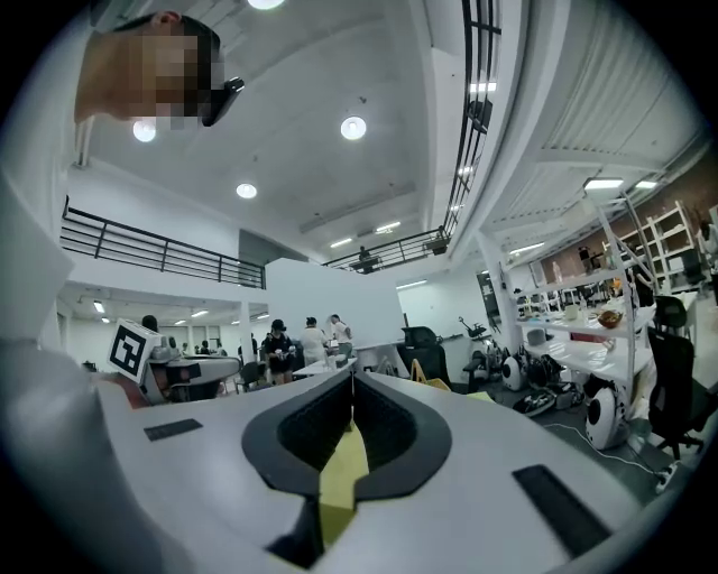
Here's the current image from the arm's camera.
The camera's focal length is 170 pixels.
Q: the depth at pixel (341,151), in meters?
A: 3.93
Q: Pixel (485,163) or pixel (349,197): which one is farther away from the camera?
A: pixel (349,197)
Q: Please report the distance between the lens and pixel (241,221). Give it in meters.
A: 4.75
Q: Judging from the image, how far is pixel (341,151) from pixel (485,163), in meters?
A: 3.90
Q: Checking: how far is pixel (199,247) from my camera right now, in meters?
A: 3.41
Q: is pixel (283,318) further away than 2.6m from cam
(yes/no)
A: yes
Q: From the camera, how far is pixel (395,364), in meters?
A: 3.21
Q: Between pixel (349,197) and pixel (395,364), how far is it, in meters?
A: 5.64
